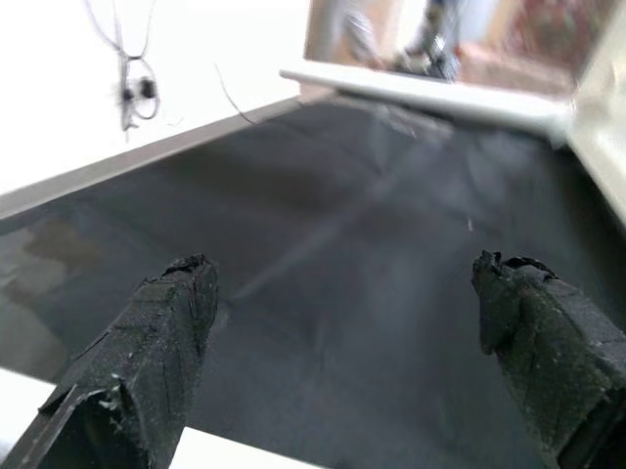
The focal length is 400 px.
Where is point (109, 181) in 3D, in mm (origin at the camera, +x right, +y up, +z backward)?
(-152, 37, -295)

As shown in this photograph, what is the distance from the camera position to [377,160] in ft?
1.261

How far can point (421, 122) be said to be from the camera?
1.588ft

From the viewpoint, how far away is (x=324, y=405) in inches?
7.18

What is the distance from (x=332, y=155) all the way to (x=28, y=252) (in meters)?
0.251

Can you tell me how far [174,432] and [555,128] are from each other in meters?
0.533

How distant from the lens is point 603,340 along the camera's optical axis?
6.5 centimetres

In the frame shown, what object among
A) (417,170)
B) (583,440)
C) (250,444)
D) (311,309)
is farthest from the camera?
(417,170)

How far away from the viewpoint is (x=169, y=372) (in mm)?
73

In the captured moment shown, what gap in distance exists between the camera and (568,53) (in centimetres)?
85.1

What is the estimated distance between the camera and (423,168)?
38.6cm

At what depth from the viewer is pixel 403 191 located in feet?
1.130

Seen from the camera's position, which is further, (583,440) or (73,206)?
(73,206)

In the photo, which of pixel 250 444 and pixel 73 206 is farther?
pixel 73 206

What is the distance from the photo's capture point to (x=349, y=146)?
0.402m

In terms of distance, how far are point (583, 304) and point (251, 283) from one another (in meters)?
0.185

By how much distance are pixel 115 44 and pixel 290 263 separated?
4.432ft

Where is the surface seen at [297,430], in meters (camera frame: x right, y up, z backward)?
(-0.006, -0.087, -0.172)

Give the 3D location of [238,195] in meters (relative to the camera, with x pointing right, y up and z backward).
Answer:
(-0.057, 0.026, -0.304)

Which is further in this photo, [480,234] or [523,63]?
[523,63]

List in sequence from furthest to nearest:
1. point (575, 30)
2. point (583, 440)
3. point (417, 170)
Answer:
point (575, 30) > point (417, 170) > point (583, 440)

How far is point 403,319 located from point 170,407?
0.177 meters

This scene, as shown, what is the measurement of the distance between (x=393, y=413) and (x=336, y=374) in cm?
3.2
